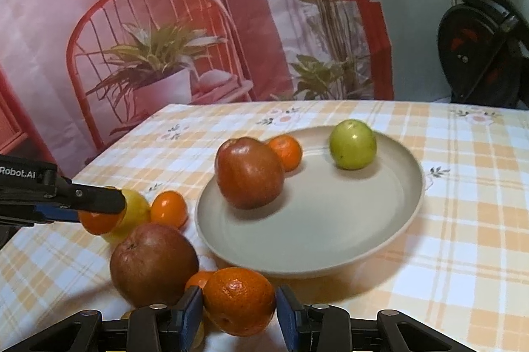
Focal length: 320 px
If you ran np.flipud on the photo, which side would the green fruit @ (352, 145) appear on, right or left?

Right.

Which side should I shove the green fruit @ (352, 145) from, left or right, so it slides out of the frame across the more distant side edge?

Right.

